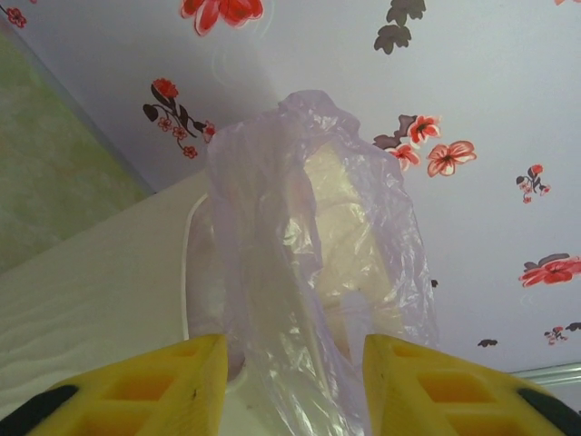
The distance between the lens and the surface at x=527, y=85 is 44.4 centimeters.
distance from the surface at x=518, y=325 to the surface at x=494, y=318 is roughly 6.6 centimeters
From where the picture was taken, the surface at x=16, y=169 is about 35.4 centimeters away.
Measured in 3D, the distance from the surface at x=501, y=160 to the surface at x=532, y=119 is 6.6 centimeters.
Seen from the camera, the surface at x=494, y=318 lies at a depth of 74.7 centimeters.
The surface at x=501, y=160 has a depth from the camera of 51.3 centimeters.
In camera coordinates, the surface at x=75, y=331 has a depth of 18.1 centimeters.
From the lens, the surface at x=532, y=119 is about 47.2 centimeters away.
